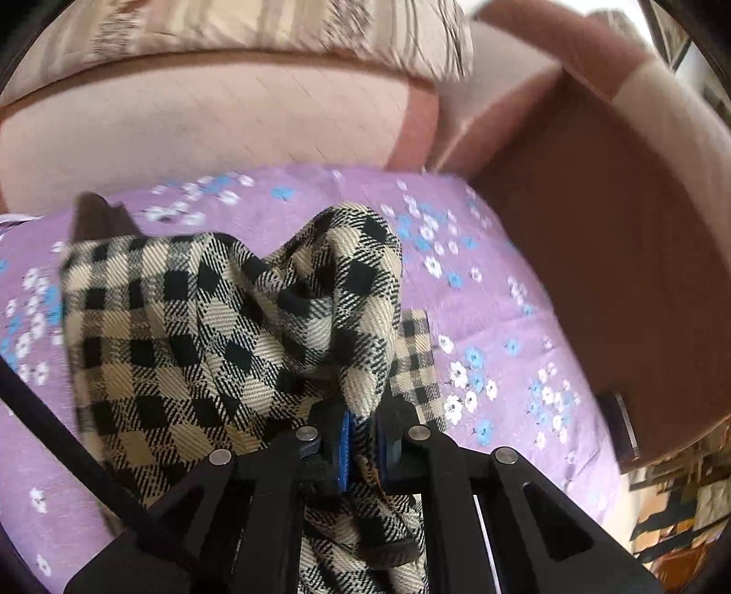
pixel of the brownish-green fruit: No brownish-green fruit visible.
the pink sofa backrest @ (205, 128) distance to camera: 248 mm.
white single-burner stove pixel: Not in the image.
